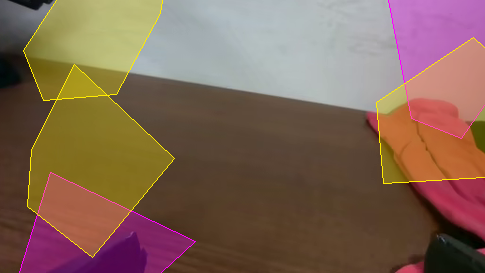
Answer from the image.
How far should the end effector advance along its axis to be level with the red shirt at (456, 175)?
28.8 centimeters.
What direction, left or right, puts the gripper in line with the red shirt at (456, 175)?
Right.
